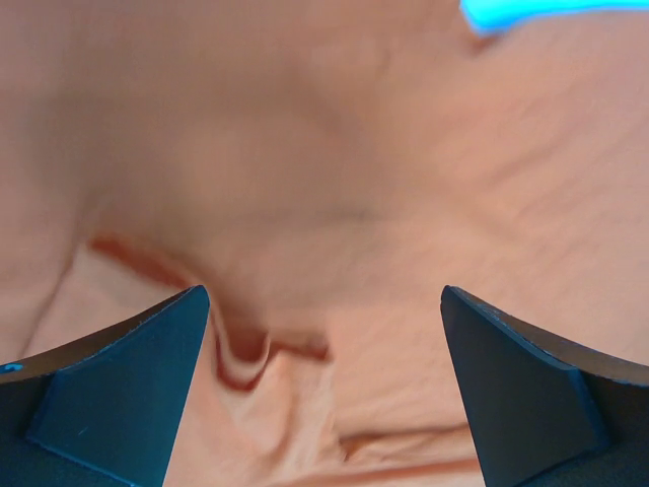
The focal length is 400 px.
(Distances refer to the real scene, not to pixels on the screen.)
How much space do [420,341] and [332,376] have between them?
0.051m

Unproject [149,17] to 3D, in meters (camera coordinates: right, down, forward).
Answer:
(-0.058, -0.076, 0.129)

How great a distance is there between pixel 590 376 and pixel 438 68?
5.06 inches

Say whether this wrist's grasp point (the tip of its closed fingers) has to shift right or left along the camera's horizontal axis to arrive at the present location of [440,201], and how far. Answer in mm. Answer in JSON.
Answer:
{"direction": "right", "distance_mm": 53}

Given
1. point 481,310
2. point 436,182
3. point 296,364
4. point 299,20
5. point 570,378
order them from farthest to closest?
point 296,364 > point 436,182 > point 299,20 > point 481,310 > point 570,378

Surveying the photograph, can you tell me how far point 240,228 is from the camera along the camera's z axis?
166 millimetres

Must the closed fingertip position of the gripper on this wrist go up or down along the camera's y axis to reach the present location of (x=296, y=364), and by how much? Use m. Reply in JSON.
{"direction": "down", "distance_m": 0.041}

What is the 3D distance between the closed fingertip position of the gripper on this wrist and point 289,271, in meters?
0.034

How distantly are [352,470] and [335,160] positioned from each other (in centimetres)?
18.6

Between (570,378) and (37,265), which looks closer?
(570,378)

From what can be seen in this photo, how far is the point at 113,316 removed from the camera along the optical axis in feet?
0.557

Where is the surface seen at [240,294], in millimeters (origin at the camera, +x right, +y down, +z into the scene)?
(-39, 20, 179)

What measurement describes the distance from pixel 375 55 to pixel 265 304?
0.114m

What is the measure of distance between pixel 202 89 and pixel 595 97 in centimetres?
16.8

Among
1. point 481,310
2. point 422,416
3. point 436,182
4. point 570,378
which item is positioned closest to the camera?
point 570,378

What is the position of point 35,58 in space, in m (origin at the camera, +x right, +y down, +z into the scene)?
(-0.094, -0.062, 0.127)

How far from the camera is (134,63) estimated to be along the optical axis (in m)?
0.133

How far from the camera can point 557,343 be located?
0.090 metres

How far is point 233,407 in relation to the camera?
20.4 centimetres

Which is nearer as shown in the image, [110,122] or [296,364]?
[110,122]

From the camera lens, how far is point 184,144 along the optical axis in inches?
5.80

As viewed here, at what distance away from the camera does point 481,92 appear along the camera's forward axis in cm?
16.4

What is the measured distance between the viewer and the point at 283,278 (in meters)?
0.180

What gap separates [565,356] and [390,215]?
106mm

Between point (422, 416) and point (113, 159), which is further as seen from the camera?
point (422, 416)

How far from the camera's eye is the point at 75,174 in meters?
0.144

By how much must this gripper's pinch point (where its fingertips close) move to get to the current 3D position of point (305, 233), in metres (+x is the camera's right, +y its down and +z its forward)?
(-0.008, -0.024, 0.024)
